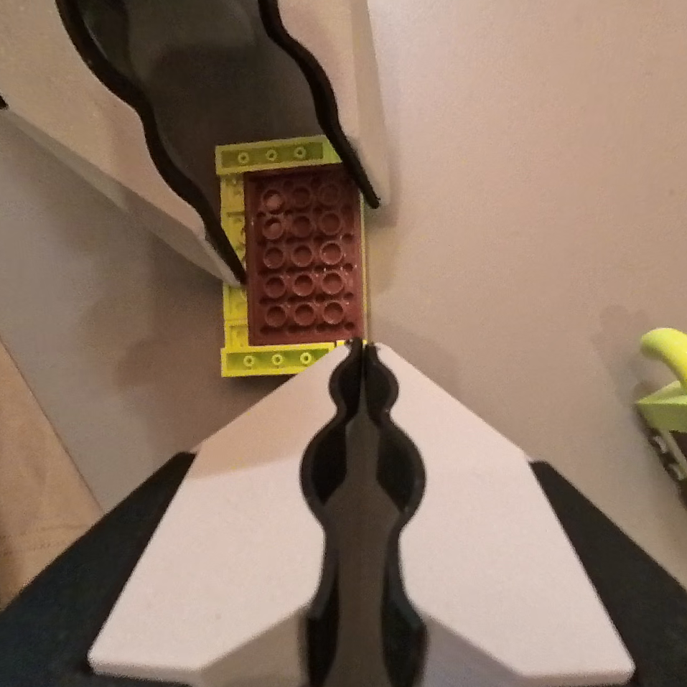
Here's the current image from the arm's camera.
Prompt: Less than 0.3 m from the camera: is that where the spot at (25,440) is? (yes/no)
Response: yes

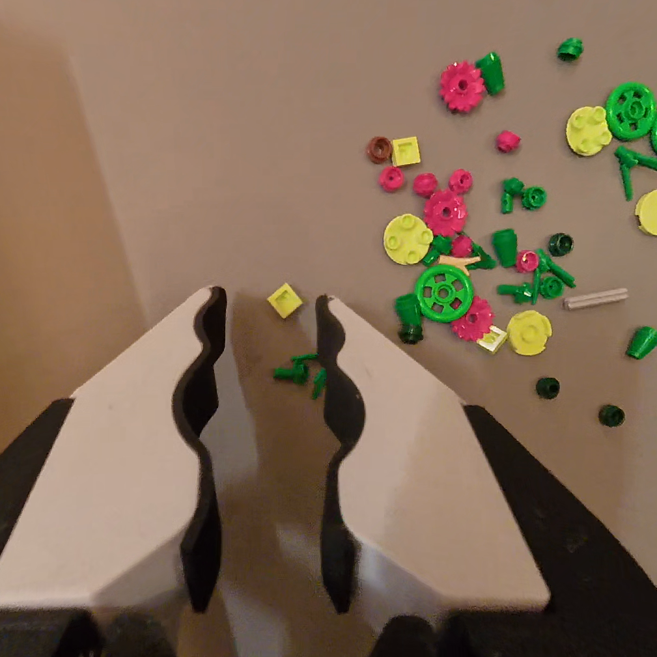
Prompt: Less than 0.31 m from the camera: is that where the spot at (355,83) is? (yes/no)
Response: yes

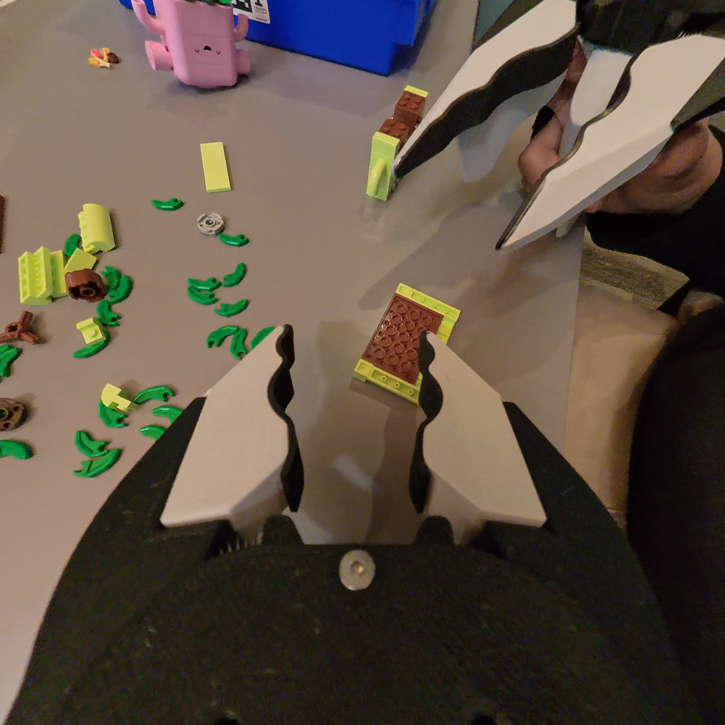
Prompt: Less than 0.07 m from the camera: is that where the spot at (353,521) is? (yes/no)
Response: no

